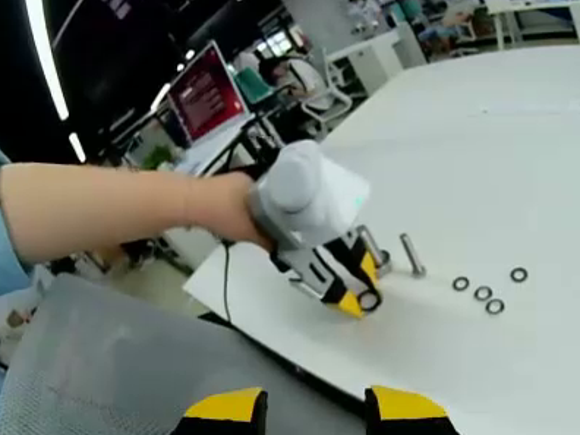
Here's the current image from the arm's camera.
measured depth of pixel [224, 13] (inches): 157
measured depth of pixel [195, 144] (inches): 40
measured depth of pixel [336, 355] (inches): 12
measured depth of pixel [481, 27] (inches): 122
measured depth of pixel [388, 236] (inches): 16
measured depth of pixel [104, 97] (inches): 150
